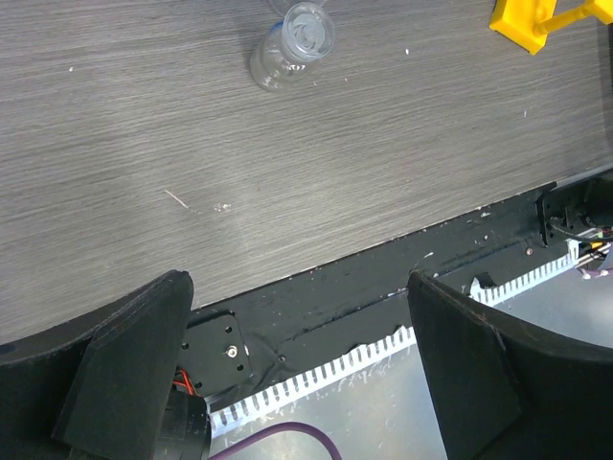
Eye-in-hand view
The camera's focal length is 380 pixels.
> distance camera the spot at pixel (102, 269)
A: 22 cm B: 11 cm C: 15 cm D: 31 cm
D
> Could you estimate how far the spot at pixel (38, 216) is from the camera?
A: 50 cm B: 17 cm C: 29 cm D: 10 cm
C
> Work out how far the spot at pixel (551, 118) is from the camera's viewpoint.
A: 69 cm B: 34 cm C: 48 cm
C
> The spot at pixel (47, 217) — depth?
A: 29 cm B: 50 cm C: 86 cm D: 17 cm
A
